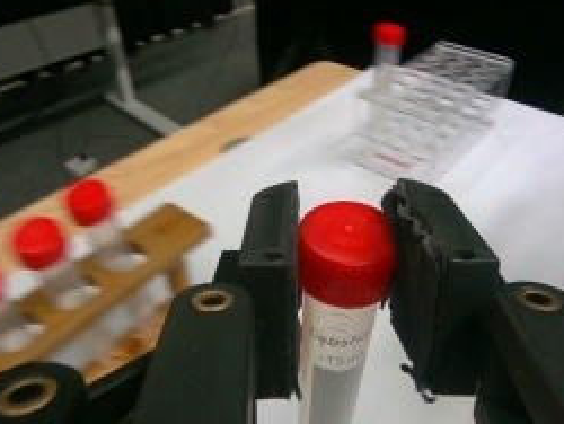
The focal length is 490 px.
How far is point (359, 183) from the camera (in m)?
0.445
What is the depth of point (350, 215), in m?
0.097
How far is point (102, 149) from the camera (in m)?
1.633
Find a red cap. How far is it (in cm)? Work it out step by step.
Pixel: (348, 249)
Edge pixels: (346, 201), (346, 307)
Size in the image = 307 − 201 = 106 px
Physical size ≈ 2.1 cm
Distance = focal length × physical size ÷ size in the image = 490 × 2.1 ÷ 106 = 9.7 cm
